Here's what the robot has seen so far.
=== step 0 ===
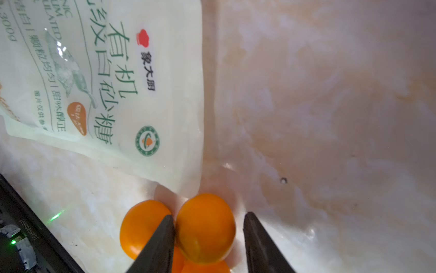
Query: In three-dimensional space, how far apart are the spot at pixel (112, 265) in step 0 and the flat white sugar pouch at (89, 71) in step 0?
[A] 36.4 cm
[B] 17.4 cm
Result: B
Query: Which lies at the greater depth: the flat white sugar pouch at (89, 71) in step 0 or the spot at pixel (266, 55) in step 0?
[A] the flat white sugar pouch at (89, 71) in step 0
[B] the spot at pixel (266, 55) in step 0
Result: A
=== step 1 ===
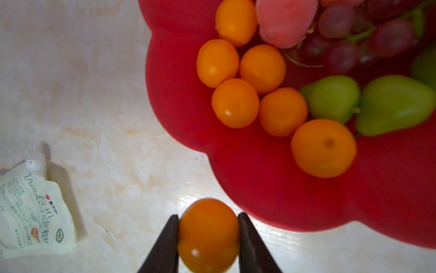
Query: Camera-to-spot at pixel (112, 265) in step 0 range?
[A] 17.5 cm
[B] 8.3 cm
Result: A
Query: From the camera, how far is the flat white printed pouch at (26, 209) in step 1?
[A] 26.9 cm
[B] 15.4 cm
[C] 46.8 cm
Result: A
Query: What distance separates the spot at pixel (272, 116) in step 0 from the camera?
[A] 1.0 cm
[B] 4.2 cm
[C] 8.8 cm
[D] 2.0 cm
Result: C
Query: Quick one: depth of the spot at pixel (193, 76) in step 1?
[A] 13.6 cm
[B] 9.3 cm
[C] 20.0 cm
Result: A
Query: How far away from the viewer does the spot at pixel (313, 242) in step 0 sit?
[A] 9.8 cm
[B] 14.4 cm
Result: A
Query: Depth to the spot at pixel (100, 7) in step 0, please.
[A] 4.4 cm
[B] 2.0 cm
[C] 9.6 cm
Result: C
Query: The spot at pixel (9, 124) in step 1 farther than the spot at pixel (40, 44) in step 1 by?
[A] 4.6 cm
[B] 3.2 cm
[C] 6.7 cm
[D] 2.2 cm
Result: A
